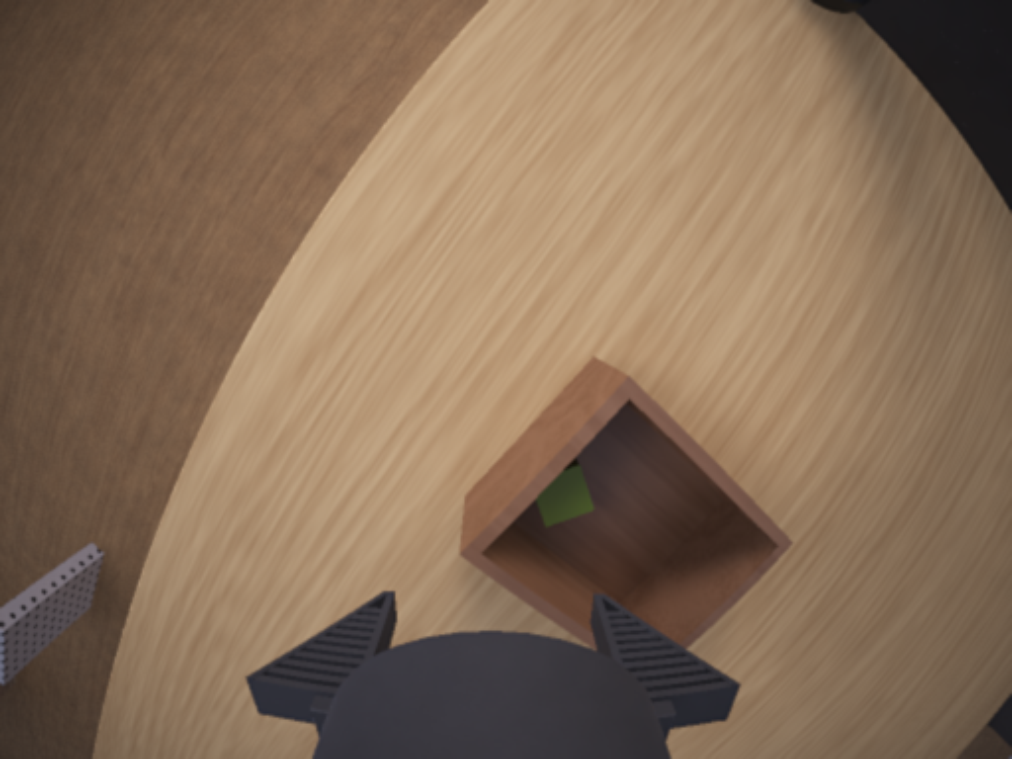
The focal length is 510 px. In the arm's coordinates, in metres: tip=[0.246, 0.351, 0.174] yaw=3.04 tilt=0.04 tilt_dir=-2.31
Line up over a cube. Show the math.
Cube: pixel (566, 497)
Where the gripper would land: (490, 499)
Offset right in the image ≈ 0.035 m
Offset up in the image ≈ 0.012 m
Image right, in the arm's axes = (cos(yaw), sin(yaw)) = (cos(3.04), sin(3.04)) = (-0.995, 0.101)
Image up, in the arm's axes = (-sin(yaw), cos(yaw)) = (-0.101, -0.995)
Move = offset right * image right + offset up * image up = 0.035 * (-0.995, 0.101) + 0.012 * (-0.101, -0.995) = (-0.036, -0.008) m
Goal = tip + move = (0.246, 0.351) + (-0.036, -0.008) = (0.210, 0.343) m
Distance to move = sqrt((-0.036)^2 + (-0.008)^2) = 0.037 m
Lined up before the move (within 0.02 m)? 0.037 >= 0.02, so no
